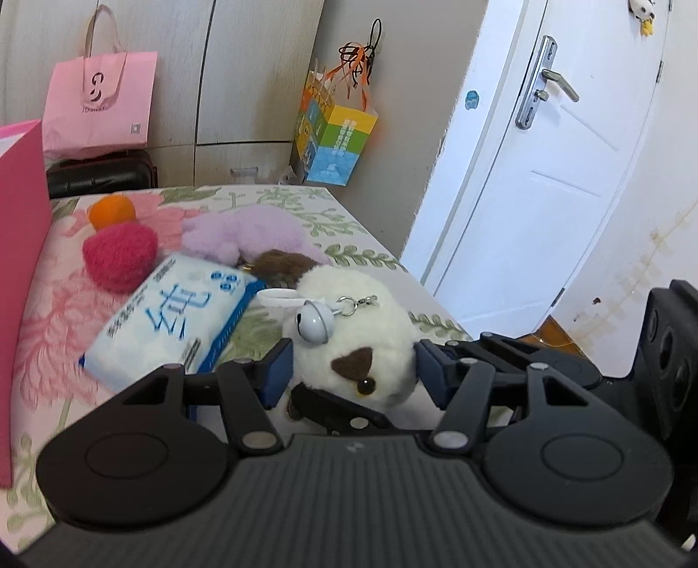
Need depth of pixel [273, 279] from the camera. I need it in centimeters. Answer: Roughly 22.9 cm from the viewpoint.
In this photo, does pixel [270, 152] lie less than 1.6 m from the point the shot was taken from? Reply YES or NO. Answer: YES
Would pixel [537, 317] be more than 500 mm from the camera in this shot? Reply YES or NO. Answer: YES
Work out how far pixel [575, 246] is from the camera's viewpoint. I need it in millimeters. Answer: 989 mm.
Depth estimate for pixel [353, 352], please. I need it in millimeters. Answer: Somewhere near 140 mm.
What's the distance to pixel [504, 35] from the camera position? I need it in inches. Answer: The depth is 16.5 in.
